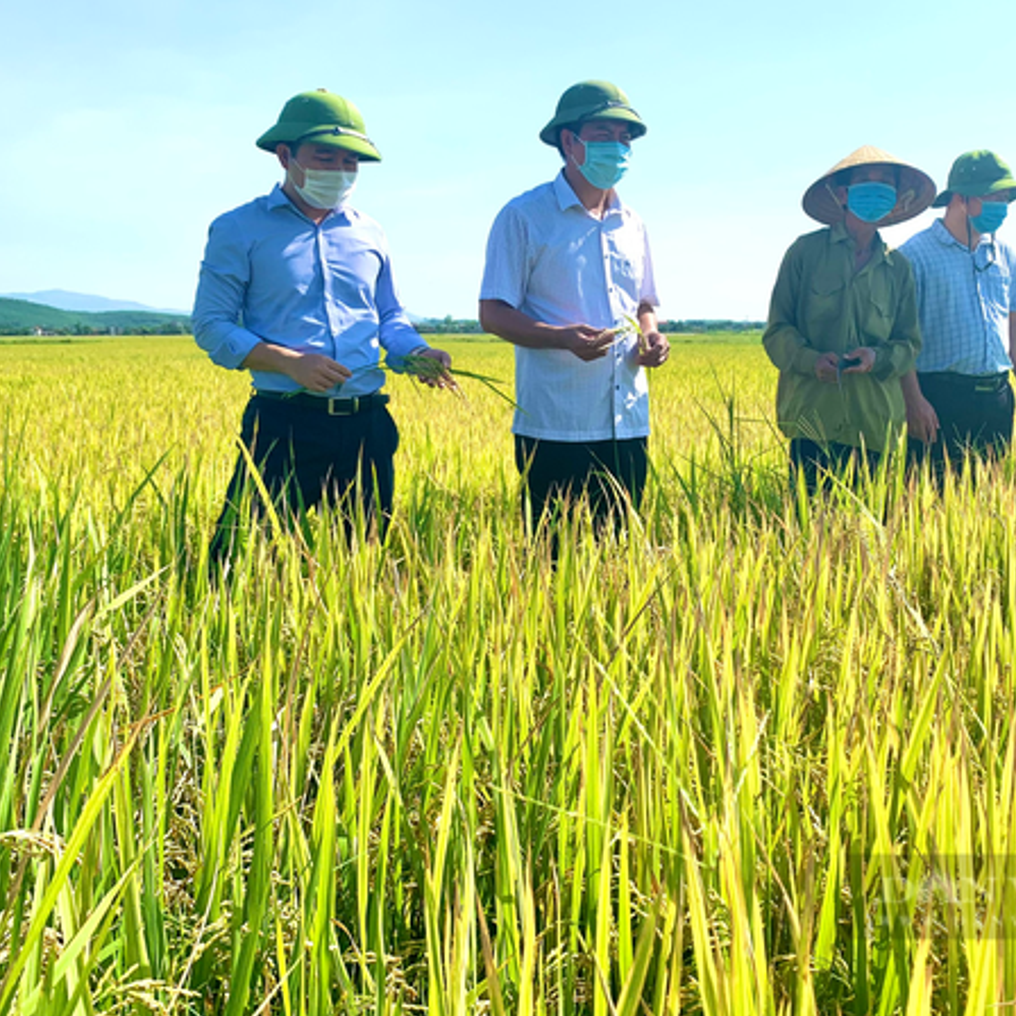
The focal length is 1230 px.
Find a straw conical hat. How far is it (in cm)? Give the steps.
Pixel: (906, 189)
Endpoints: (806, 193), (935, 184)
Apparent size = √((935 - 806)² + (193 - 184)²) = 129 px
Actual size ≈ 38.6 cm
Depth = focal length · actual size / apparent size = 1230 · 38.6 / 129 = 368.0 cm
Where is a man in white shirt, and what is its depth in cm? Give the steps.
Pixel: (579, 309)
Endpoints: (579, 82), (597, 518)
Apparent size = √((597 - 579)² + (518 - 82)²) = 436 px
Actual size ≈ 108.8 cm
Depth = focal length · actual size / apparent size = 1230 · 108.8 / 436 = 306.9 cm
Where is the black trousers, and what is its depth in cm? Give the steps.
Pixel: (309, 468)
Endpoints: (227, 490), (398, 443)
Apparent size = √((398 - 227)² + (490 - 443)²) = 177 px
Actual size ≈ 42.8 cm
Depth = focal length · actual size / apparent size = 1230 · 42.8 / 177 = 297.4 cm
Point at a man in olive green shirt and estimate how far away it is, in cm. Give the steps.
Pixel: (847, 320)
Endpoints: (810, 488), (869, 148)
Apparent size = √((869 - 810)² + (488 - 148)²) = 345 px
Actual size ≈ 96.0 cm
Depth = focal length · actual size / apparent size = 1230 · 96.0 / 345 = 342.3 cm
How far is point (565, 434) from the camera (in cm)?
305.8
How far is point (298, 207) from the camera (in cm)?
295.6
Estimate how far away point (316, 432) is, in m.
2.973
